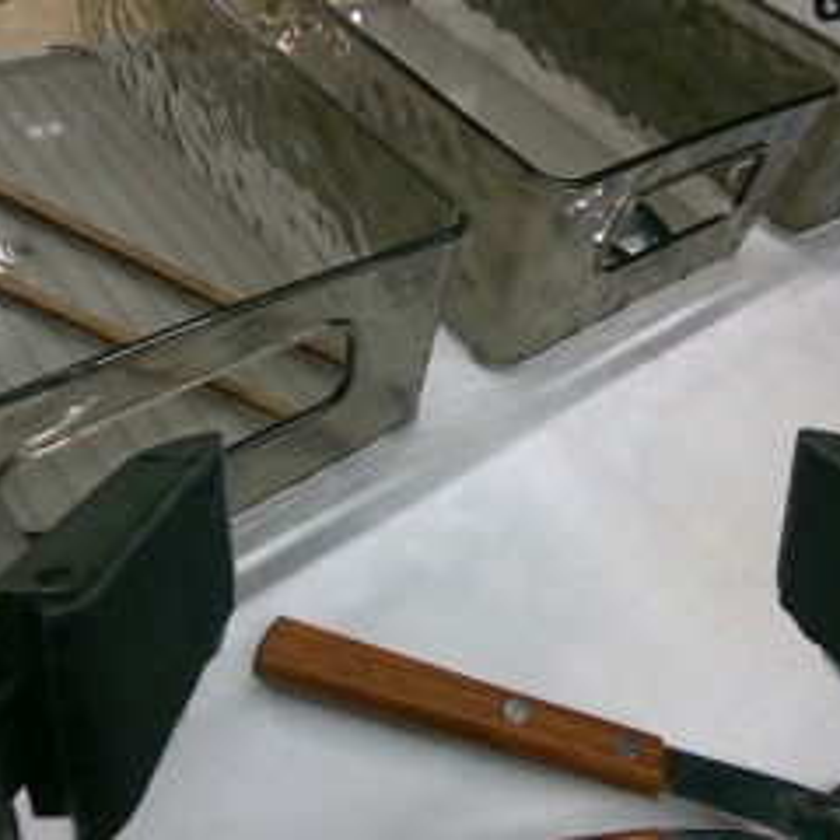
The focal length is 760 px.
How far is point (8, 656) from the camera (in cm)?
6.3
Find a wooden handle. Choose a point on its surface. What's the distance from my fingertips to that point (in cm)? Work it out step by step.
Where the fingertips would meet: at (512, 470), depth: about 11.4 cm
Wooden handle: at (309, 659), depth: about 17.7 cm
Forward = object depth - fingertip depth = 17.7 - 11.4 = 6.3 cm
Right of the fingertips: about -4.2 cm
Down from the fingertips: about 4.8 cm
Total distance = sqrt(forward^2 + right^2 + down^2) = sqrt(6.3^2 + (-4.2)^2 + 4.8^2) = 9.0 cm
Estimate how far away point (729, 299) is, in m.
0.310
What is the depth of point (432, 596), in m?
0.204
